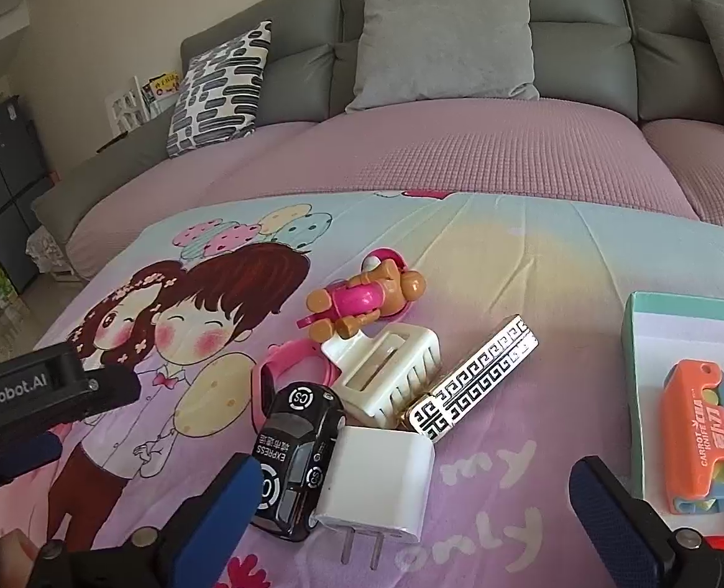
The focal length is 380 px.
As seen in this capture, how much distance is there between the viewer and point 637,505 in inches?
2.45

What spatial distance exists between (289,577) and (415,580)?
0.181ft

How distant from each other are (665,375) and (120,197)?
1230 millimetres

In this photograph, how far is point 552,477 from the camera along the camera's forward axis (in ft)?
0.441

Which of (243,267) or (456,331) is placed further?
(243,267)

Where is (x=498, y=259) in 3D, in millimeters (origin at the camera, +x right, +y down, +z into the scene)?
(94, -25, 253)

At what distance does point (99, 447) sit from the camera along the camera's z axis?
0.707 feet

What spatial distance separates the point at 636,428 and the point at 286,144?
0.738 meters

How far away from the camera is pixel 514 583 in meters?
0.105

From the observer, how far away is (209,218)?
18.45 inches

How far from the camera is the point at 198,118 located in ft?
3.232

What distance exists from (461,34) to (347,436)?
2.659ft

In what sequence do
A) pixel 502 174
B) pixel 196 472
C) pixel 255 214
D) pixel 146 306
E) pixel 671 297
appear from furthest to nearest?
1. pixel 255 214
2. pixel 502 174
3. pixel 146 306
4. pixel 196 472
5. pixel 671 297

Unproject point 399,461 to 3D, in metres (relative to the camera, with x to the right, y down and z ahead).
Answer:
(0.014, 0.066, 0.140)

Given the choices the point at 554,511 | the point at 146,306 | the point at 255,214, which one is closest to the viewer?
the point at 554,511

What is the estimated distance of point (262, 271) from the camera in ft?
1.035

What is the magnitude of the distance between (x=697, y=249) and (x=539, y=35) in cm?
72.6

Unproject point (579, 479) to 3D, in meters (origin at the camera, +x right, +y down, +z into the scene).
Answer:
(0.062, 0.052, 0.087)

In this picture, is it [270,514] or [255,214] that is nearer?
[270,514]

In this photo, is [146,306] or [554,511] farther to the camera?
[146,306]

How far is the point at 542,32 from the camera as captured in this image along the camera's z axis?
0.656 metres

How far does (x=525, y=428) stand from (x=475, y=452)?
1.04 inches

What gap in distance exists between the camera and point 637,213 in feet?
0.883
